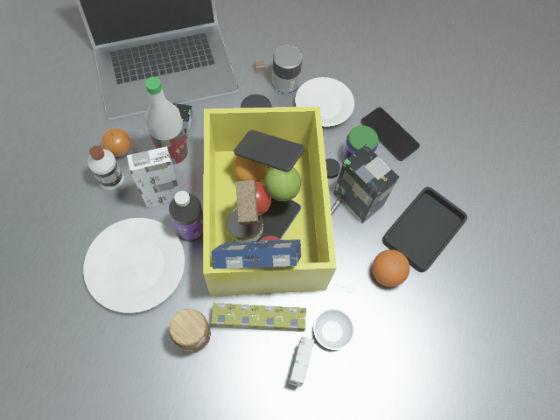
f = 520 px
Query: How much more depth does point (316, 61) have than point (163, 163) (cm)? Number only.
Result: 36.0
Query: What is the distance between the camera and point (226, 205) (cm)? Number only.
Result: 123.8
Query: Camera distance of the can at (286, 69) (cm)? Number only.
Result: 128.7
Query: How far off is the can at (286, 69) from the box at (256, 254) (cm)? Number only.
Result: 53.4
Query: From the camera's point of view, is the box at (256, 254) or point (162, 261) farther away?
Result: point (162, 261)
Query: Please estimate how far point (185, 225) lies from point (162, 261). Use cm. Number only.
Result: 12.5
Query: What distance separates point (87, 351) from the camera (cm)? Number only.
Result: 109.1
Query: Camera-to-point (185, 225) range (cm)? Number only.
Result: 110.7
